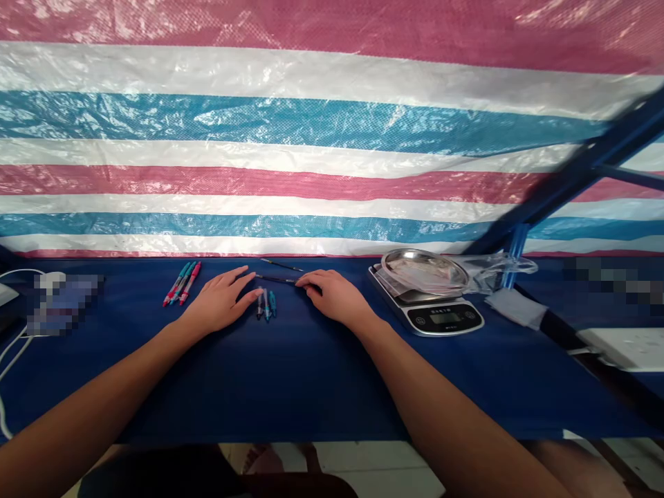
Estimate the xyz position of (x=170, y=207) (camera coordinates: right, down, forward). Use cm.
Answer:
(-34.2, -12.0, 39.2)

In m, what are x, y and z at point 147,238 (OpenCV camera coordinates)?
(-0.436, -0.033, 0.424)

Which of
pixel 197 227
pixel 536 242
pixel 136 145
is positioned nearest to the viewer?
pixel 136 145

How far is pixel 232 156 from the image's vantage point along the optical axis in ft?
1.156

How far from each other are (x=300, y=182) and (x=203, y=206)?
0.216m

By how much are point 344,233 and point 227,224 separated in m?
0.277

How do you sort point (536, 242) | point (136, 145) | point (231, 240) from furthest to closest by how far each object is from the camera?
1. point (536, 242)
2. point (231, 240)
3. point (136, 145)

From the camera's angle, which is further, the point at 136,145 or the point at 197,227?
the point at 197,227

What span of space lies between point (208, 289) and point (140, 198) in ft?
0.972

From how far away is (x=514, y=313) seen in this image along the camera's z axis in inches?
20.81

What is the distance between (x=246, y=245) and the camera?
498mm

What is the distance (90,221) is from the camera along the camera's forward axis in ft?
1.175

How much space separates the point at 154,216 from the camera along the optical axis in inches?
15.71

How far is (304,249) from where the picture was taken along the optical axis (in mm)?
543

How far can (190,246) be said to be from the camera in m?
0.464

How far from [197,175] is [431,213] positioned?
48.8 cm

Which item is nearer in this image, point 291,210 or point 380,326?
point 380,326

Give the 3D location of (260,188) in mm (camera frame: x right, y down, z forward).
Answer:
(-142, -163, 416)

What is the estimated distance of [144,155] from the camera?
0.307 m

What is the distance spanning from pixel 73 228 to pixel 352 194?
2.060ft

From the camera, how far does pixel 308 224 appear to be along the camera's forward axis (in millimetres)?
508

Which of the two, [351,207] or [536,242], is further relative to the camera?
[536,242]

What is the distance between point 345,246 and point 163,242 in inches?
17.76
